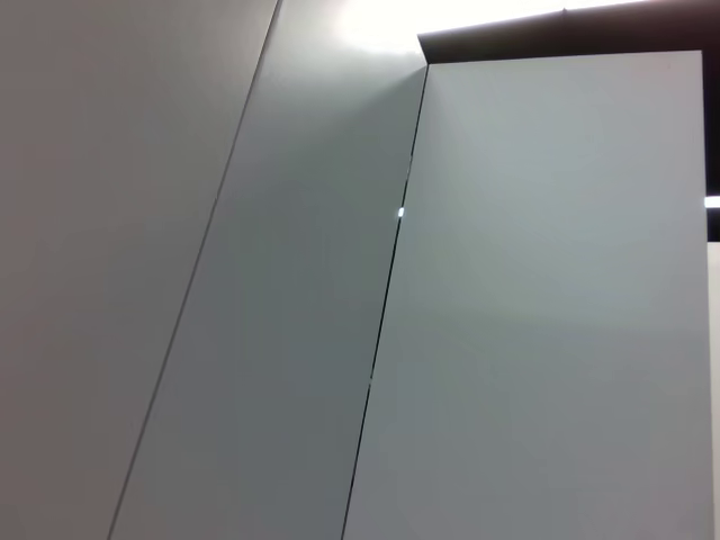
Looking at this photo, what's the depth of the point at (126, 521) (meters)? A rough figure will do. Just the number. 0.48
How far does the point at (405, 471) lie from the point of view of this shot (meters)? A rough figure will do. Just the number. 0.86
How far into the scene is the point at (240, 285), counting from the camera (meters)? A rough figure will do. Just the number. 0.60
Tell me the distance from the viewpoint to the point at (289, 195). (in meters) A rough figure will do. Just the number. 0.68
